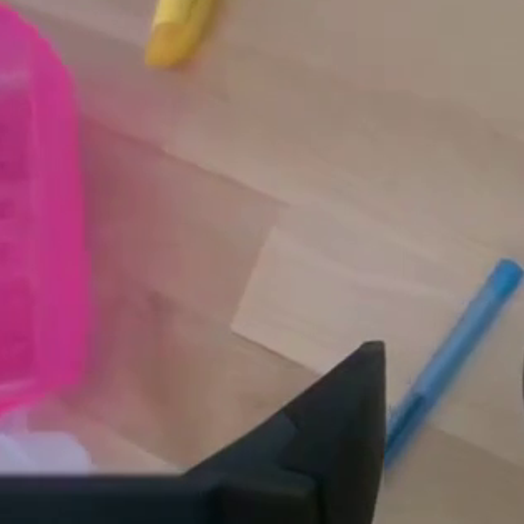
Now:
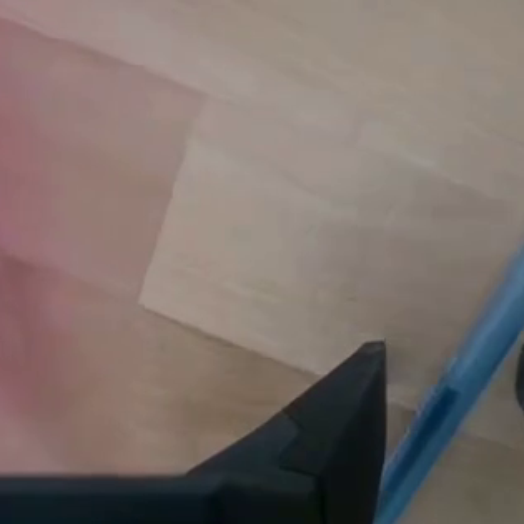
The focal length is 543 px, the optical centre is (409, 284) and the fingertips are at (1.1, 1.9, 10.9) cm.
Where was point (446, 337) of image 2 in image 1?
[420, 359]
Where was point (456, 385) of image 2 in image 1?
[424, 392]
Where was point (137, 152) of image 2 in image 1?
[245, 238]
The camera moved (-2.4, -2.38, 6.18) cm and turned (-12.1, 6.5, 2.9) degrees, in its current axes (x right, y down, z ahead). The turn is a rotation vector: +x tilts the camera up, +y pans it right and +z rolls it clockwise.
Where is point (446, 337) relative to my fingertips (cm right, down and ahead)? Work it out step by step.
Match in image 1: (420, 359)
Lens distortion: small
With the camera's turn undone = (420, 359) rotated by (12.1, -6.5, -2.9) degrees = (359, 245)
Shift in y = 245 − 337 = -92 px
Pixels from centre = 245 − 284 = -39 px
Depth = (focal length × move down − pixels from centre × move ahead) ÷ shift = (543 × (-2.38) − (-39) × 6.18) ÷ (-92) = (-1292.34 − (-241.02)) ÷ (-92) = -1051.32 ÷ (-92) = 11.4 cm
Right of the camera = (x − centre x) × depth ÷ focal length = (446 − 409) × 11.4 ÷ 543 = 0.8 cm
Down from the camera = (y − centre y) × depth ÷ focal length = (337 − 284) × 11.4 ÷ 543 = 1.1 cm
Offset = (right, down, depth) − fingertips = (0.8, 1.1, 11.4) − (1.1, 1.9, 10.9) = (-0.3, -0.8, 0.5) cm
Between the fingers? maybe
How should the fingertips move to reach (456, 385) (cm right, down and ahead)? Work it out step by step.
Match in image 1: (424, 392)
Lens distortion: small
With the camera's turn undone = (424, 392) rotated by (12.1, -6.5, -2.9) degrees = (365, 277)
Shift in y = 277 − 385 = -108 px
Pixels from centre = 277 − 284 = -7 px
Depth = (focal length × move down − pixels from centre × move ahead) ÷ shift = (543 × (-2.38) − (-7) × 6.18) ÷ (-108) = (-1292.34 − (-43.26)) ÷ (-108) = -1249.08 ÷ (-108) = 11.6 cm
Right of the camera = (x − centre x) × depth ÷ focal length = (456 − 409) × 11.6 ÷ 543 = 1.0 cm
Down from the camera = (y − centre y) × depth ÷ focal length = (385 − 284) × 11.6 ÷ 543 = 2.2 cm
Offset = (right, down, depth) − fingertips = (1.0, 2.2, 11.6) − (1.1, 1.9, 10.9) = (-0.1, 0.3, 0.7) cm
Between the fingers? maybe
